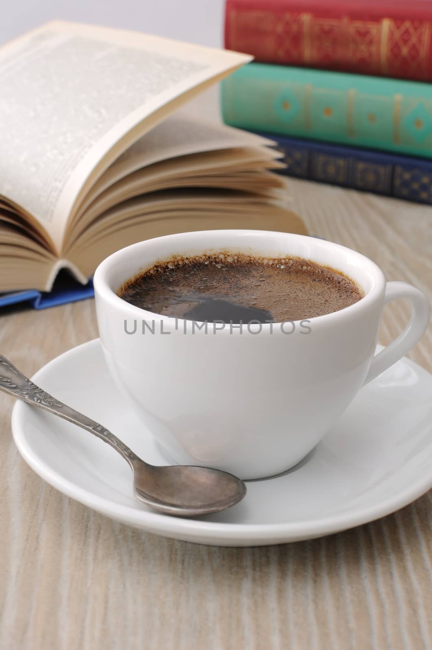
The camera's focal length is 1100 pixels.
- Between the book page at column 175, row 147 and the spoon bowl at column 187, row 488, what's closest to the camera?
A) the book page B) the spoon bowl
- B
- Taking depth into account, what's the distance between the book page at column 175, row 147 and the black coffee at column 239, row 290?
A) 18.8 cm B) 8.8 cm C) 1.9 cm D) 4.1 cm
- A
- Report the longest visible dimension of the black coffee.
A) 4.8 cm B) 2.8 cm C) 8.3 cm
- C
